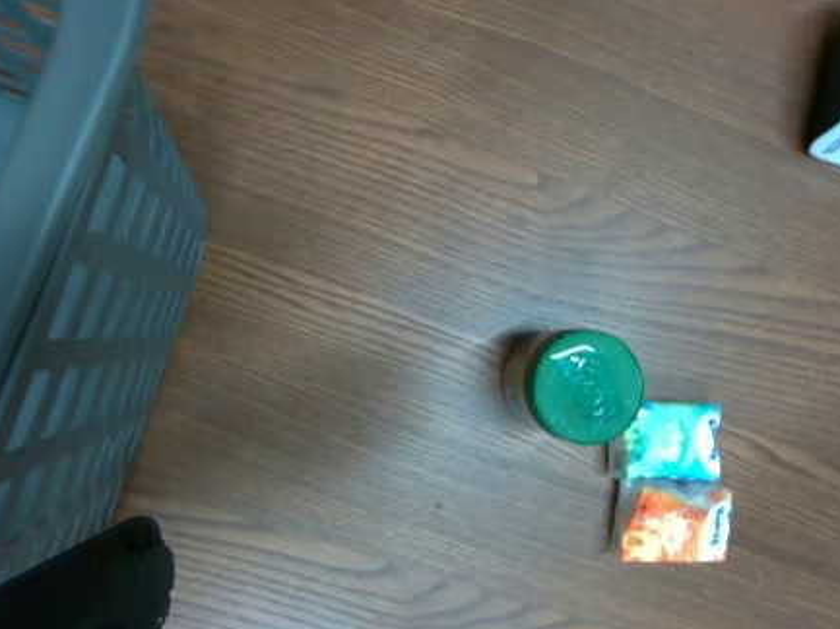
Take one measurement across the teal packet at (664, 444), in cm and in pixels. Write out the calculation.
Actual size ≈ 5.0 cm
Opposite edges: (664, 477), (666, 402)
Size in pixels = √((666 − 664)² + (477 − 402)²) = 75 px
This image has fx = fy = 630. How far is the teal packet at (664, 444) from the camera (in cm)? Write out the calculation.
Distance = focal length × actual size / size in pixels = 630 × 5.0 / 75 = 42.0 cm
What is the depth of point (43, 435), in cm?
21.4
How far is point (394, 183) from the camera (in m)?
0.42
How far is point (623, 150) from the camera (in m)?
0.45
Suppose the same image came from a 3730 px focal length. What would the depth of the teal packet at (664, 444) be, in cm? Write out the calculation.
Distance = focal length × actual size / size in pixels = 3730 × 5.0 / 75 = 248.7 cm
